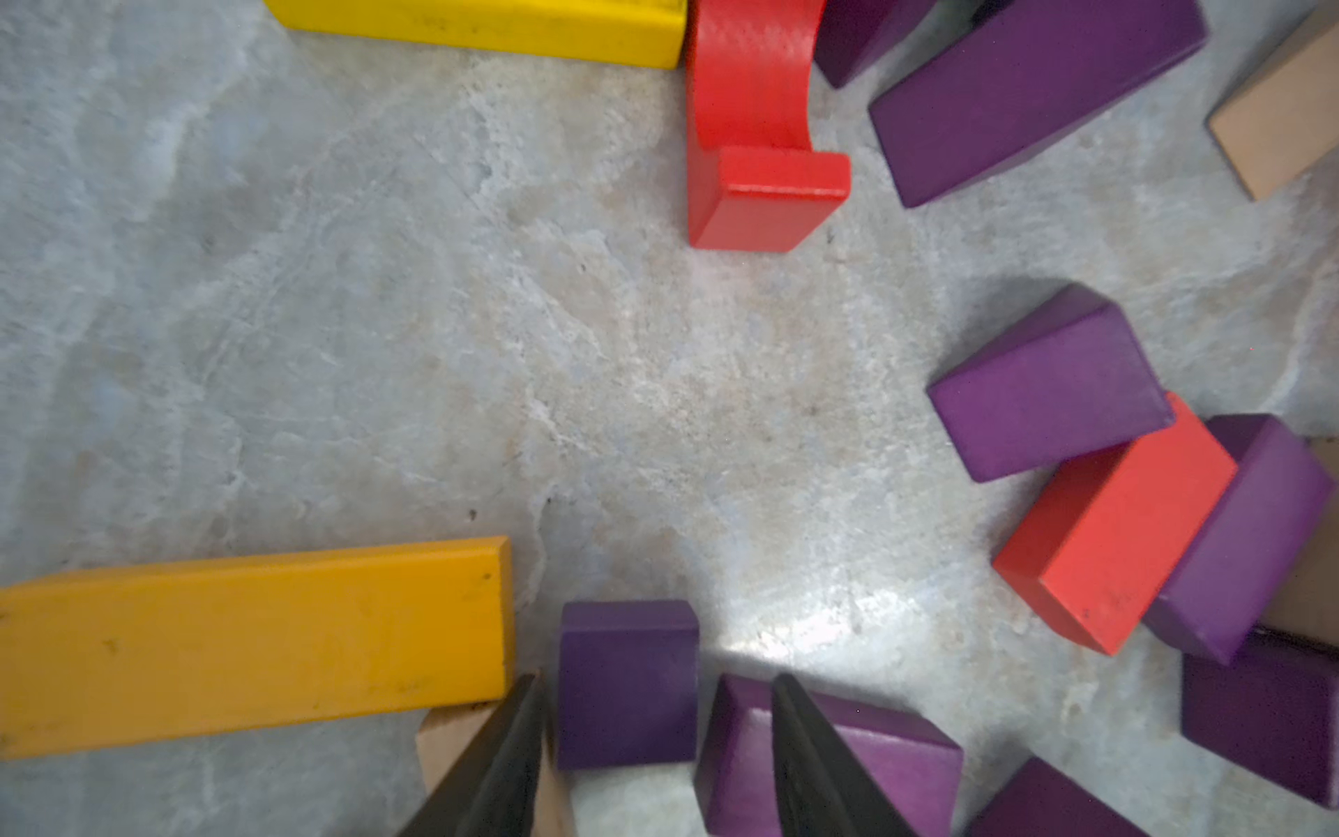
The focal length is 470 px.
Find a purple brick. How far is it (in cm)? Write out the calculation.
Location: (630, 643)
Opposite edges: (558, 685), (697, 685)
Apparent size = 697 - 558 = 139 px
True size ≈ 2.9 cm
Depth = focal length · true size / apparent size = 470 · 2.9 / 139 = 9.8 cm
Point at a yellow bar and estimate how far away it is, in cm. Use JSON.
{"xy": [155, 652], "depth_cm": 8.7}
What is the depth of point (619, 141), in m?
0.115
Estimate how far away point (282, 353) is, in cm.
10.4
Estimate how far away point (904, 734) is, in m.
0.110
